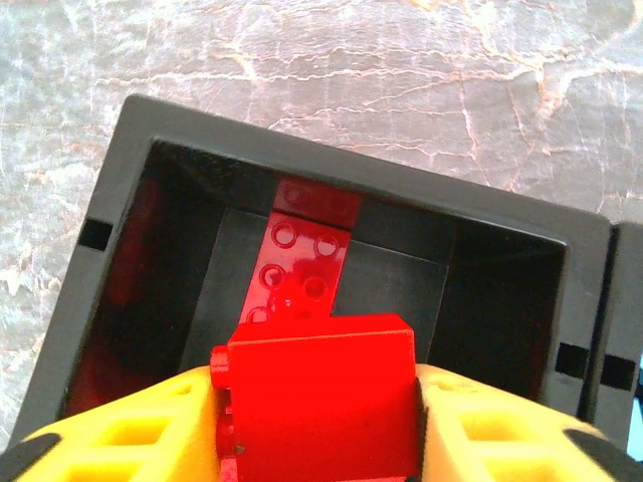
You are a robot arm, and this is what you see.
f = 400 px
**If you measured straight from the spot at pixel (336, 224) to the spot at pixel (468, 226) with a ruler, what would you get? Use centimeters.**
5.2 cm

**If you measured straight from the spot at pixel (127, 124) to the spot at pixel (567, 412) with a ruler, what would you get? Use centimeters.**
11.9 cm

**If you measured straight from the spot at pixel (31, 54) to the spot at pixel (155, 142) with a ruler, what would you get? Use centimeters.**
14.0 cm

**camera to the spot at pixel (127, 124) distance pls
Use centimeters.**
9.2 cm

**Which is the closer of the two, the spot at pixel (468, 226) or the spot at pixel (336, 224)?**
The spot at pixel (468, 226)

